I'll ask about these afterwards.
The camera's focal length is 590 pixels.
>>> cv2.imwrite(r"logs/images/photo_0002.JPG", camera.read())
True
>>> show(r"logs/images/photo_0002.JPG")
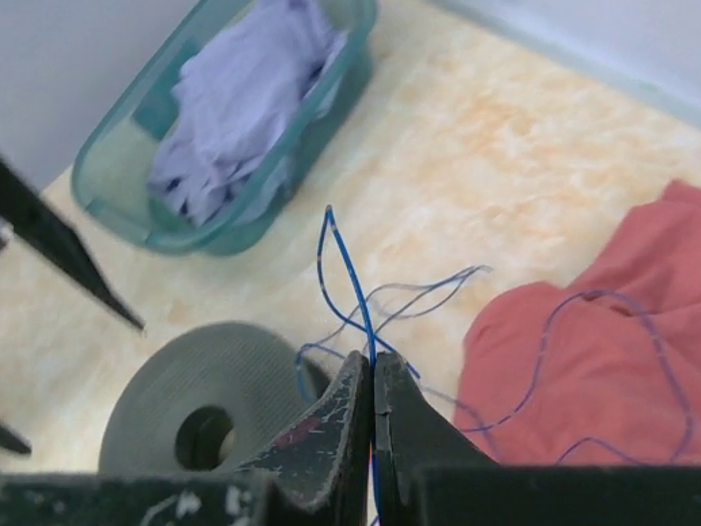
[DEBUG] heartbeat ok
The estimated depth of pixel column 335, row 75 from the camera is 594mm.
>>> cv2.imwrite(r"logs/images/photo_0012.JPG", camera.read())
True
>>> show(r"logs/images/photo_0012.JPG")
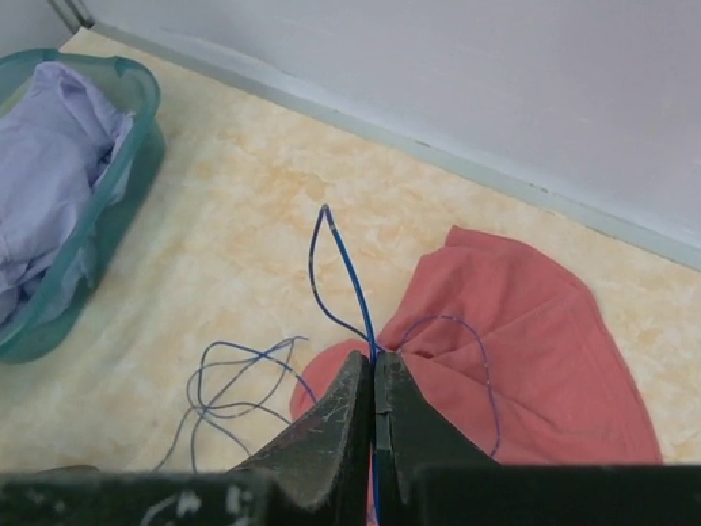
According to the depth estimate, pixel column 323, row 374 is 482mm from the camera.
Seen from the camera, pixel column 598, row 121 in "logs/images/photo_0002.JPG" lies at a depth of 551mm.
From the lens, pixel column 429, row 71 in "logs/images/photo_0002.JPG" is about 660mm away.
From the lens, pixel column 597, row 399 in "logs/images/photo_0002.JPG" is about 380mm away.
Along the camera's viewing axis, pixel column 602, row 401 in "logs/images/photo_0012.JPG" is 469mm out.
